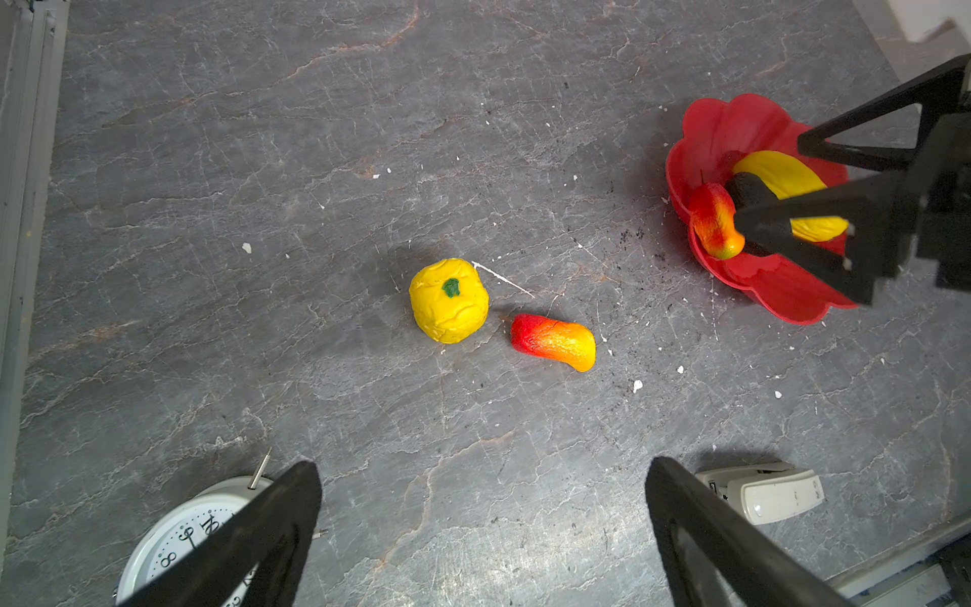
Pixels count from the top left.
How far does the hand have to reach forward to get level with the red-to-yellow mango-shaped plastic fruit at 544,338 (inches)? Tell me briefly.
Still 7.3 inches.
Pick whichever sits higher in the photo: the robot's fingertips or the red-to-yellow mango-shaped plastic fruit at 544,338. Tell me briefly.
In the photo, the red-to-yellow mango-shaped plastic fruit at 544,338 appears higher than the robot's fingertips.
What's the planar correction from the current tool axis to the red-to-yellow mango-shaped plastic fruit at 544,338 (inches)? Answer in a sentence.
The gripper should go 2.1 inches to the right and 3.1 inches down.
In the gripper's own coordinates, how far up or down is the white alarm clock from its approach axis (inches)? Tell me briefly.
Around 5.0 inches down, I think.
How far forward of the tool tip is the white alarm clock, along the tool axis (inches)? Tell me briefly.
Still 2.7 inches.
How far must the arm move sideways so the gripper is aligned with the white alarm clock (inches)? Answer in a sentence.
I'd say 7.2 inches to the left.
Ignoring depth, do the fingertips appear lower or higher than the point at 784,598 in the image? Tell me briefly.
In the image, the fingertips appear higher than the point at 784,598.
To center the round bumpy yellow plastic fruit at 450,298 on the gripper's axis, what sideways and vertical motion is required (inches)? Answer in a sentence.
To line the gripper up with the round bumpy yellow plastic fruit at 450,298 in its own frame, it should move 0.9 inches to the left and 1.3 inches down.
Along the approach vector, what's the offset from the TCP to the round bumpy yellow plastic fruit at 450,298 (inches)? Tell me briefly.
Approx. 6.6 inches.
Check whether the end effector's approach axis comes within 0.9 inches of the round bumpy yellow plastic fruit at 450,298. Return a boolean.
false
